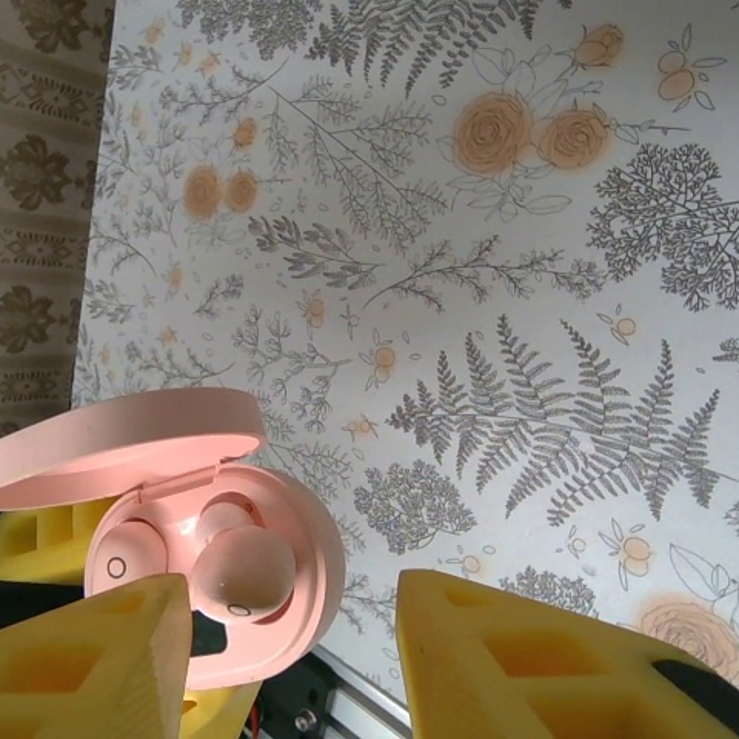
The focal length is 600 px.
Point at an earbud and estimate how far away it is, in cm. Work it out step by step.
Position in the image: (242, 578)
Endpoints: (237, 622), (250, 515)
Size in pixels = √((250 − 237)² + (622 − 515)²) = 108 px
Actual size ≈ 1.9 cm
Distance from the camera = focal length × actual size / size in pixels = 600 × 1.9 / 108 = 10.6 cm
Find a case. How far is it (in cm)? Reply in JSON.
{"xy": [177, 473], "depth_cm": 11.9}
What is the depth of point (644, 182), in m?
0.26
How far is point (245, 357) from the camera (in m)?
0.42
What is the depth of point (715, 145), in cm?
24.2
